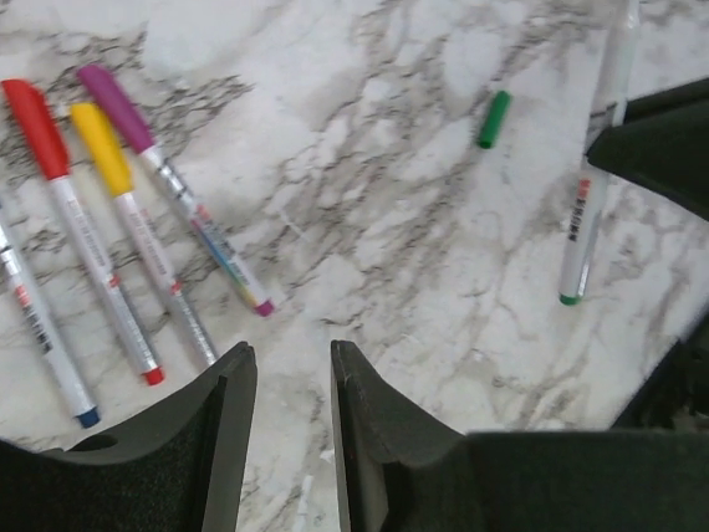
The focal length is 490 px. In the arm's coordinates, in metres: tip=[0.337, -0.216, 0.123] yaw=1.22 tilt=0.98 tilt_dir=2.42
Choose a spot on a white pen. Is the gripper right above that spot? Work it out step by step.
White pen: pixel (607, 110)
Going straight down, the gripper lands at: (201, 332)
Offset right in the picture ≈ 0.090 m
Offset up in the picture ≈ 0.076 m
Picture right, in the arm's axes = (cos(yaw), sin(yaw)) = (cos(1.22), sin(1.22)) = (0.344, 0.939)
Picture up, in the arm's axes = (-sin(yaw), cos(yaw)) = (-0.939, 0.344)
Move = offset right * picture right + offset up * picture up = 0.090 * (0.344, 0.939) + 0.076 * (-0.939, 0.344) = (-0.040, 0.111) m
New position = tip + move = (0.337, -0.216) + (-0.040, 0.111) = (0.297, -0.105) m
Distance to move = sqrt((-0.040)^2 + 0.111^2) = 0.118 m
Lined up (within 0.02 m)? 0.118 >= 0.02, so no
